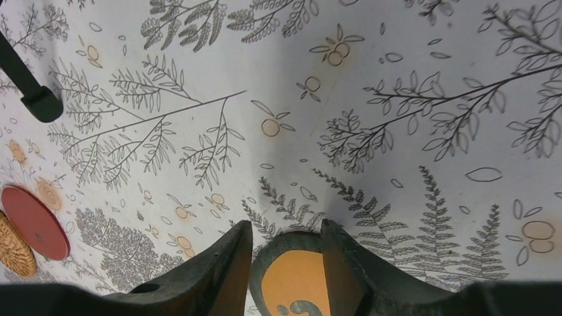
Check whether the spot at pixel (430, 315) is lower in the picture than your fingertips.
Yep
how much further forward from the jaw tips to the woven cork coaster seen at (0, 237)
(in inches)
3.8 inches
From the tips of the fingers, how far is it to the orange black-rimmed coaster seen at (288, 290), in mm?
49 millimetres
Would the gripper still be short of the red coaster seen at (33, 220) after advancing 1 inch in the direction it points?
Yep
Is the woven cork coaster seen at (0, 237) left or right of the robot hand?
Left
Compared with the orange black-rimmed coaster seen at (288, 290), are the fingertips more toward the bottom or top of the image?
Top
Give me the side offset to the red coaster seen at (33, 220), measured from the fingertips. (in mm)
Left by 230 millimetres
